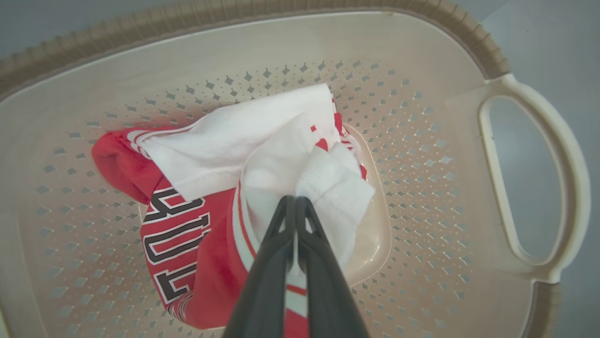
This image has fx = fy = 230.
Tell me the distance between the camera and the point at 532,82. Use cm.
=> 33.0 cm
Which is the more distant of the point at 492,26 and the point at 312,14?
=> The point at 492,26
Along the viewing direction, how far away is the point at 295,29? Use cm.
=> 11.5 cm
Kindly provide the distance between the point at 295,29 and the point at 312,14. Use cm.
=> 1.2 cm
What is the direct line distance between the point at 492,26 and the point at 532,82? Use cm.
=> 10.7 cm
